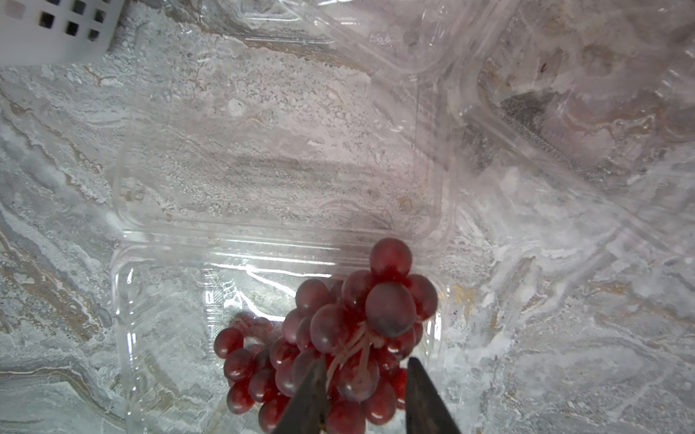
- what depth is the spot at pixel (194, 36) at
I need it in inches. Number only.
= 6.8
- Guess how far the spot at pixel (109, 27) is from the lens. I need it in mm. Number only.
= 165
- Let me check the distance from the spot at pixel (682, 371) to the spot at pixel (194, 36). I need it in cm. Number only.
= 38.0
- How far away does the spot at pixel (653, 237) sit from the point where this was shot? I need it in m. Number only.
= 0.164
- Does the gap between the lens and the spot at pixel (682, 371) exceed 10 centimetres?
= yep
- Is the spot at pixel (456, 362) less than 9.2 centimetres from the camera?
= nope
